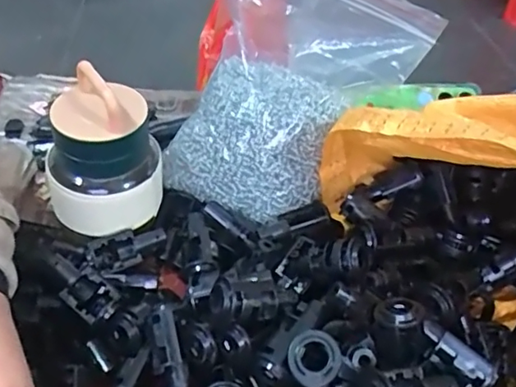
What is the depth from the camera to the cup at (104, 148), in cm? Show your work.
Opposite edges: (89, 62), (89, 236)
Physical size across the line of sight ≈ 11.8 cm
Size in the image = 236 - 62 = 174 px
Focal length ≈ 530 px
Depth = focal length × physical size / size in the image = 530 × 11.8 / 174 = 35.9 cm
